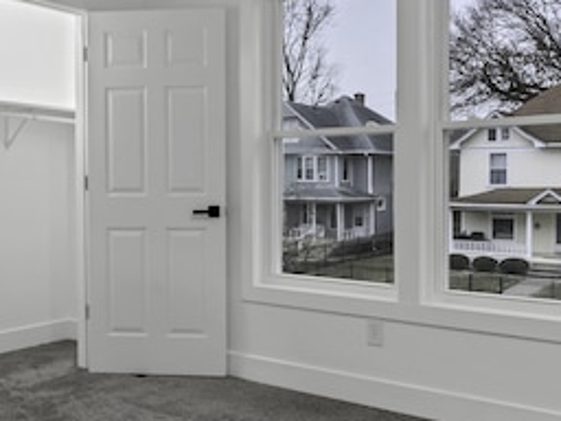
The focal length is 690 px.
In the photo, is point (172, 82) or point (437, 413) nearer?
point (437, 413)

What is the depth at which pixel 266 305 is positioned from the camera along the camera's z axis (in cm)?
397

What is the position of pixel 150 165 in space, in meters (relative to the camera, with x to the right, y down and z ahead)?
(-0.78, -0.27, 4.10)

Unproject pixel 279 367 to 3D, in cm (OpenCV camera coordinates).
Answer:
(-1, 87, 388)

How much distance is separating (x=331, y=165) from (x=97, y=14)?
66.1 inches

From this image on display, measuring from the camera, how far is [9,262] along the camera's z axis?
15.0 ft

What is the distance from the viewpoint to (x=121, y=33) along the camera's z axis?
4093 millimetres

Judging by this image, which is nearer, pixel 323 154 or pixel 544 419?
pixel 544 419

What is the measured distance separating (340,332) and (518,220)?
42.1 inches

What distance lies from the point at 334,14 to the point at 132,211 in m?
1.64

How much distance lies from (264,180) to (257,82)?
0.58 metres

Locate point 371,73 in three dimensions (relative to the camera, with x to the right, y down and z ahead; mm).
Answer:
(486, -739, 3726)

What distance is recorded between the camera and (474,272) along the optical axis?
3414 millimetres

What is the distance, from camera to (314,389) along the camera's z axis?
147 inches

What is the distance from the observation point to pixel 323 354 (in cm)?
373

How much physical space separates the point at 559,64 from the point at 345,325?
5.38 feet

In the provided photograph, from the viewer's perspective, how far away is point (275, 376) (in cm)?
390

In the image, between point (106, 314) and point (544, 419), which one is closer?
point (544, 419)

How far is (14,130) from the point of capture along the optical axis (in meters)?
4.59

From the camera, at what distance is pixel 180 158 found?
13.4 feet

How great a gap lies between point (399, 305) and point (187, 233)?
1351 millimetres
